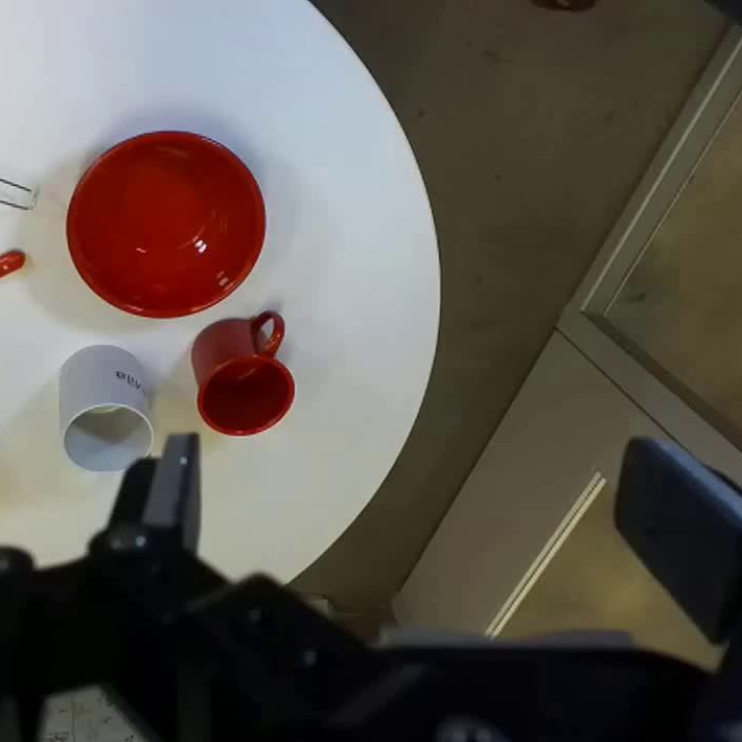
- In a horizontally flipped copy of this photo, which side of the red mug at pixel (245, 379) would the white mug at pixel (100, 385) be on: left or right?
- right
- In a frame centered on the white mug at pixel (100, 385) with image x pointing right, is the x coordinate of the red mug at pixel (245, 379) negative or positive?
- positive
